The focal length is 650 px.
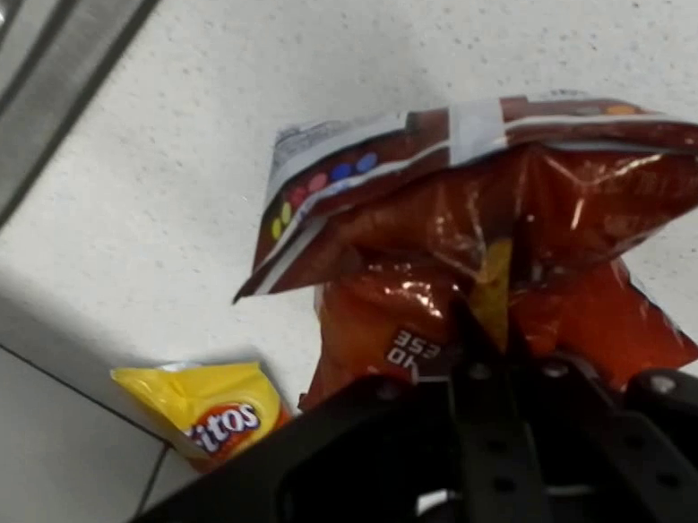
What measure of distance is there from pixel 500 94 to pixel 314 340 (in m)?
0.21

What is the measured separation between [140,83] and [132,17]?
0.04 metres

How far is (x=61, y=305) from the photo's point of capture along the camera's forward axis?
46.0cm

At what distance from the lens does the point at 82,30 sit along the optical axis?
330 mm

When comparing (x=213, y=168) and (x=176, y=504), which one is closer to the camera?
(x=176, y=504)

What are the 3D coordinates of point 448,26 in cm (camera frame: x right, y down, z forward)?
(4.6, -10.9, 30.4)

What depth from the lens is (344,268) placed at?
145mm

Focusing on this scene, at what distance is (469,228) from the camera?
13.2cm

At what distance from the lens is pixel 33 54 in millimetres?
343

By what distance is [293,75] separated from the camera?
0.33 metres

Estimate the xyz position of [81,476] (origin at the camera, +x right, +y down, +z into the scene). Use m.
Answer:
(-0.195, 0.158, 0.480)

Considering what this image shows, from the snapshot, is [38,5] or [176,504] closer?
[176,504]

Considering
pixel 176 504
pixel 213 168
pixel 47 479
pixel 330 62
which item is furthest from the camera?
pixel 47 479

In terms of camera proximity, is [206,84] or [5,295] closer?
[206,84]

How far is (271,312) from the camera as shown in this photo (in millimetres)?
434

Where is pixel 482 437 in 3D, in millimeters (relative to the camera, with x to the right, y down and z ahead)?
(20, 26, 97)

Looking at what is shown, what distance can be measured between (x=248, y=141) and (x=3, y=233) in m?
0.19

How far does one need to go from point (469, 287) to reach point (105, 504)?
1.418 feet

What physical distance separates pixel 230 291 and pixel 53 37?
177 millimetres

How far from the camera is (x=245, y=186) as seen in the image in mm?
376

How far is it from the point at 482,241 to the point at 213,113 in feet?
0.82

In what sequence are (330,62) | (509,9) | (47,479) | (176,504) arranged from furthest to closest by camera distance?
1. (47,479)
2. (330,62)
3. (509,9)
4. (176,504)

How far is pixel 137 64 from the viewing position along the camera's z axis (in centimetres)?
33.8
